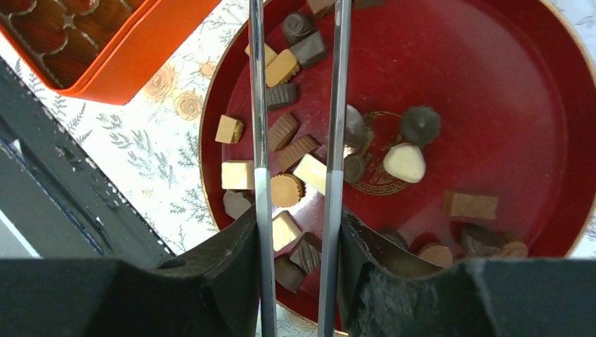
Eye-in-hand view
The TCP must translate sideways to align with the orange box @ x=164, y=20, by 109 millimeters left.
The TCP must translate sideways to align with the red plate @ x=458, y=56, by 126 millimeters right.
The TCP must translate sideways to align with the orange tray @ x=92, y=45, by 182 millimeters left.
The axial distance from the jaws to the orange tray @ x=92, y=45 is 172 millimeters.
